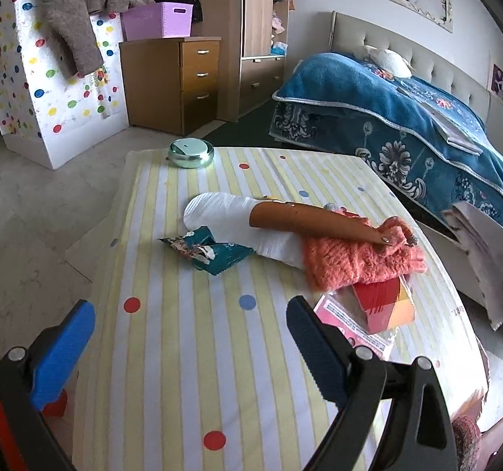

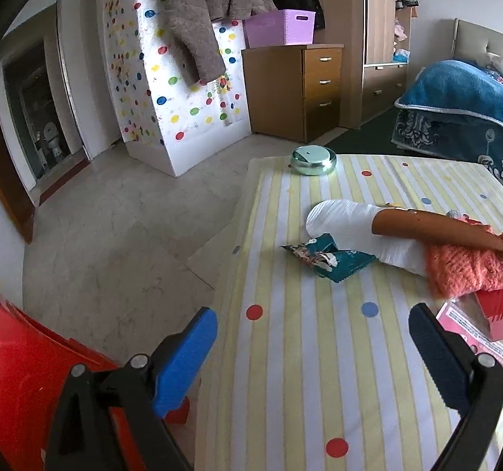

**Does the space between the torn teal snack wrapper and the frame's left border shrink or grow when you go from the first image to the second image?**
grow

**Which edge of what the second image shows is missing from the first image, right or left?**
left

